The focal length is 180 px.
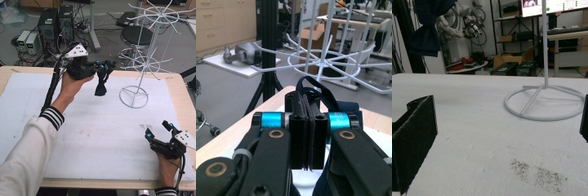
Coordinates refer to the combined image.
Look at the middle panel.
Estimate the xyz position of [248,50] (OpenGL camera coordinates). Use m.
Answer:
(-0.576, 0.605, -2.211)

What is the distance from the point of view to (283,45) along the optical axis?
3.209 metres

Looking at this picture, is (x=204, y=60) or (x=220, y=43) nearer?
(x=204, y=60)

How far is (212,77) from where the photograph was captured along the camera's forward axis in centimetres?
203.9

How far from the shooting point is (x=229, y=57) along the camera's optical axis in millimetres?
2313

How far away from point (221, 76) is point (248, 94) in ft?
1.830

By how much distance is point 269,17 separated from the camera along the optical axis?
1258mm

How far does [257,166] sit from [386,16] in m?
1.799

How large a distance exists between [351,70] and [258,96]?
44.78 inches

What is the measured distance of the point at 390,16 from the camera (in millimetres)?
1505

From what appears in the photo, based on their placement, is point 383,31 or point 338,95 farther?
point 383,31

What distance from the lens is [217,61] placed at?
2.409m

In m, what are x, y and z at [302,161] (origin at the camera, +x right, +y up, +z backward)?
(0.004, -0.031, -0.086)

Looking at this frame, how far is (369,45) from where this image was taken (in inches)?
89.28

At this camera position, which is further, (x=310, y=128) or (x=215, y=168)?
(x=310, y=128)

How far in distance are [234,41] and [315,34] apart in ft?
5.399

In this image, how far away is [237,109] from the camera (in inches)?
61.41

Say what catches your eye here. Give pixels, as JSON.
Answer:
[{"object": "dark strap", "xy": [328, 97]}, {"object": "white wire rack", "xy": [322, 61]}]
